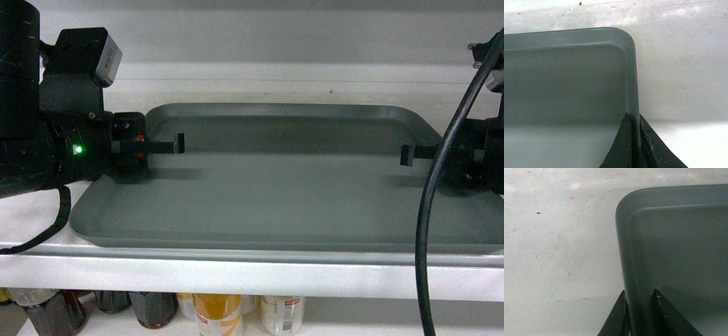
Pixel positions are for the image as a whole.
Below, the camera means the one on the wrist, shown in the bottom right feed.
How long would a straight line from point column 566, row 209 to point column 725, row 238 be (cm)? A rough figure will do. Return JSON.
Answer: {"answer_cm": 14}
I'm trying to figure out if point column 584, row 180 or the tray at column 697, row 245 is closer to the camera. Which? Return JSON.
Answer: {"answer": "tray at column 697, row 245"}
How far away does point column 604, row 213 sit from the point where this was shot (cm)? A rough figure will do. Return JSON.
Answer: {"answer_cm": 17}
